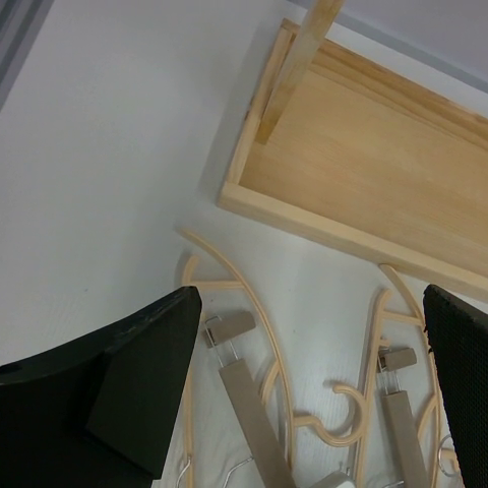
Question: How far away from the fingertips is the straight brown-grey clamp bar located at <266, 452>? Report lengths in centimeters. Just the number.
Answer: 33.7

